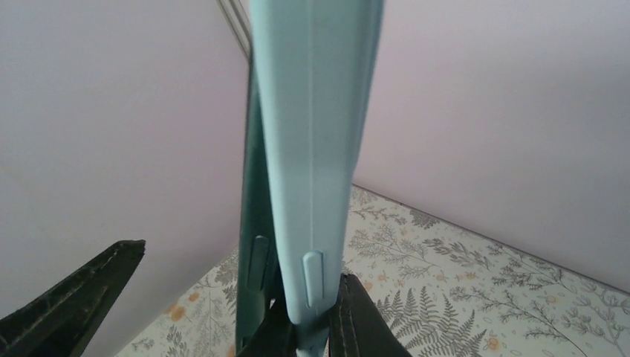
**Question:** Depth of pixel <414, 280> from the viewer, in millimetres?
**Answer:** ~486 millimetres

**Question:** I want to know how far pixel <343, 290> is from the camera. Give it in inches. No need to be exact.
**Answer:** ~3 inches

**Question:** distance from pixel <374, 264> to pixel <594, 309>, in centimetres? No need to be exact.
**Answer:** ~28 centimetres

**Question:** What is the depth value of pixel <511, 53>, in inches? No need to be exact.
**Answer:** ~12 inches

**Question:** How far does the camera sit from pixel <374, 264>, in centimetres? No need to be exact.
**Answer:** ~53 centimetres

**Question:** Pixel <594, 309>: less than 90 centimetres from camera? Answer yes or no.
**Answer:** yes

